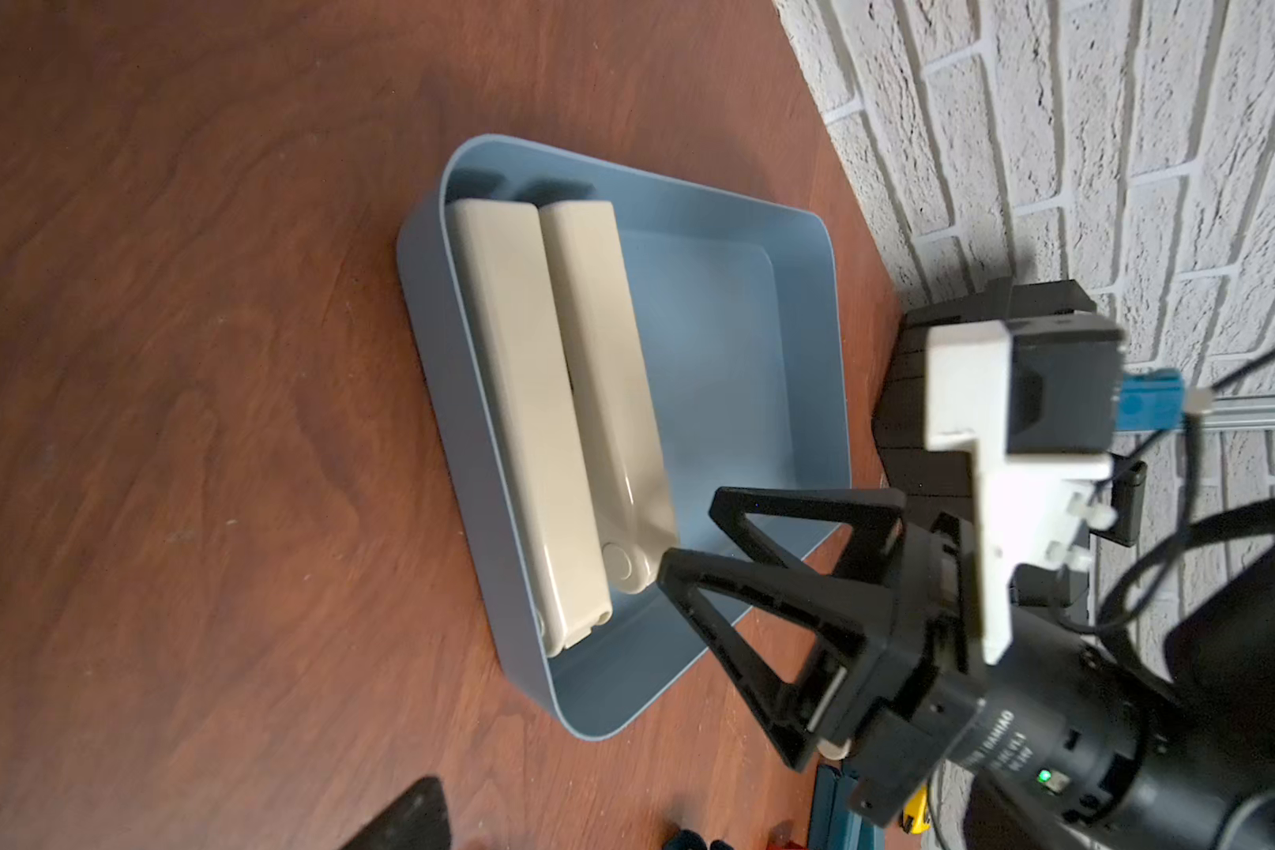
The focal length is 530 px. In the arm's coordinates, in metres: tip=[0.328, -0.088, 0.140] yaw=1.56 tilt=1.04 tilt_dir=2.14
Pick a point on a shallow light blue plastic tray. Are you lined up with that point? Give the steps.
Shallow light blue plastic tray: pixel (727, 258)
Going straight down, the gripper lands at: (380, 659)
Error right in the image ≈ 0.187 m
Error up in the image ≈ 0.185 m
Image right, in the arm's axes = (cos(yaw), sin(yaw)) = (cos(1.56), sin(1.56)) = (0.011, 1.000)
Image up, in the arm's axes = (-sin(yaw), cos(yaw)) = (-1.000, 0.011)
Move = error right × image right + error up × image up = 0.187 × (0.011, 1.000) + 0.185 × (-1.000, 0.011) = (-0.183, 0.189) m
Target = tip + move = (0.328, -0.088) + (-0.183, 0.189) = (0.145, 0.101) m
Distance to move = √((-0.183)² + 0.189²) = 0.263 m
Lined up (within 0.02 m)? 0.263 ≥ 0.02, so no
